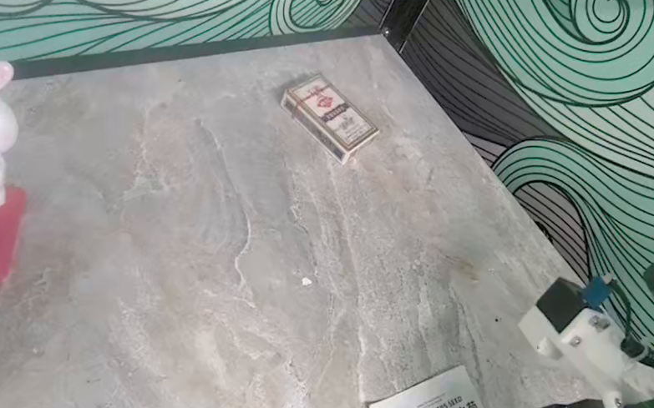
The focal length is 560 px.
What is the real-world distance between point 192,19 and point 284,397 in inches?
14.86

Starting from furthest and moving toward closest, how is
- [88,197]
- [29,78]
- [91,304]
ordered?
[29,78], [88,197], [91,304]

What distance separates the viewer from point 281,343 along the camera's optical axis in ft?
1.385

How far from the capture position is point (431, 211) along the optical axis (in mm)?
580

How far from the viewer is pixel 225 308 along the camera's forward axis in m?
0.424

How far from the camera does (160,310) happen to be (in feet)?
1.326

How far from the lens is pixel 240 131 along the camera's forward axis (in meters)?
0.540

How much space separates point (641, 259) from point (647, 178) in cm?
8.9

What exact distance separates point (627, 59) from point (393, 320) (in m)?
0.374

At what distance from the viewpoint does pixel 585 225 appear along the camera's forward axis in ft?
2.187

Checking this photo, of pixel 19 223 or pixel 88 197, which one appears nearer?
pixel 19 223

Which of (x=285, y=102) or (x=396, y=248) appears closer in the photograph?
(x=396, y=248)

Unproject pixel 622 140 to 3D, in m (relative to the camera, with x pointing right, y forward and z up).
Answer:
(0.332, 0.618, 0.063)

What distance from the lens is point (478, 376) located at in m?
0.473

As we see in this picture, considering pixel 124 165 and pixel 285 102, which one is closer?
pixel 124 165

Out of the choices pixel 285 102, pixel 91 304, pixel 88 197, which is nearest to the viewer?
pixel 91 304

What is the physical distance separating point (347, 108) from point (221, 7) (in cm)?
16.1

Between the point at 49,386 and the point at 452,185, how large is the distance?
0.430 metres

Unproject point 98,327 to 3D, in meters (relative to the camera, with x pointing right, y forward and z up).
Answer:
(-0.152, 0.381, -0.080)

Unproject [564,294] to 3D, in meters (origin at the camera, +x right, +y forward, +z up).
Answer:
(0.167, 0.379, -0.061)

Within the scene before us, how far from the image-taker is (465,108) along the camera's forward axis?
2.476 ft

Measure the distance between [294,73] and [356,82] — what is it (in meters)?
0.078

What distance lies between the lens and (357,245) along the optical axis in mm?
512
